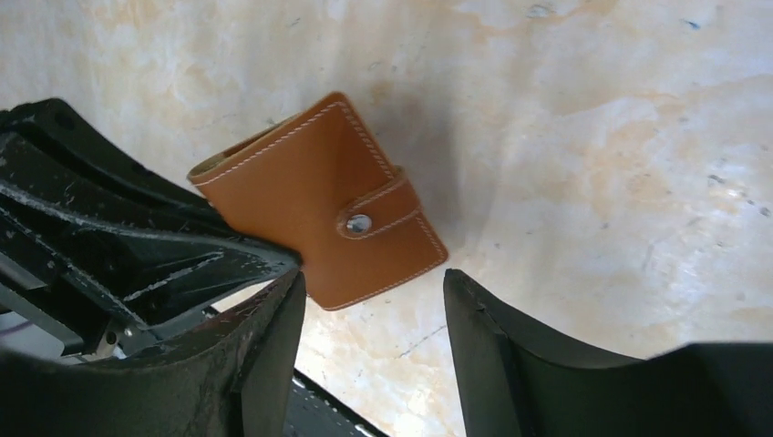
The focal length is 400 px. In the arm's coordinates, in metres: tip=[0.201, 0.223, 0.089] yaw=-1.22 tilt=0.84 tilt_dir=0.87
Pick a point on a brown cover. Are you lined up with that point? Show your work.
Brown cover: at (307, 175)
Where the gripper would land, going straight down: (419, 252)
Offset right in the image ≈ -0.034 m
Offset up in the image ≈ 0.037 m
Image right, in the arm's axes = (cos(yaw), sin(yaw)) = (cos(-1.22), sin(-1.22)) = (0.344, -0.939)
Image up, in the arm's axes = (-sin(yaw), cos(yaw)) = (0.939, 0.344)
Move = offset right · image right + offset up · image up = -0.034 · (0.344, -0.939) + 0.037 · (0.939, 0.344) = (0.023, 0.045) m
New position = tip + move = (0.201, 0.223) + (0.023, 0.045) = (0.224, 0.268) m
Distance to move = √(0.023² + 0.045²) = 0.051 m
Lined up (within 0.02 m)? 0.051 ≥ 0.02, so no
